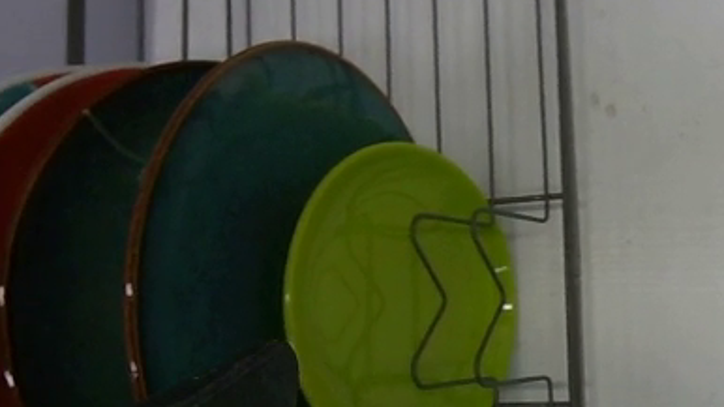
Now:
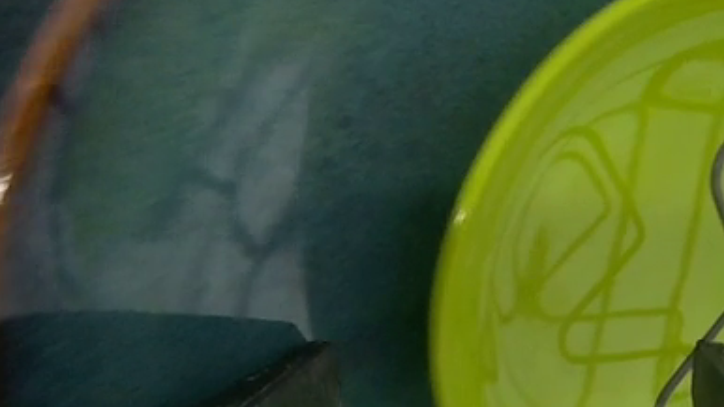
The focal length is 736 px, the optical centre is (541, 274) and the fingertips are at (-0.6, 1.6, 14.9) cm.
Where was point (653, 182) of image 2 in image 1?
[382, 266]
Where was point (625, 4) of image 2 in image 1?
[342, 164]
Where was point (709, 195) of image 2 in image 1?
[414, 252]
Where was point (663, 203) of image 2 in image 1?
[391, 277]
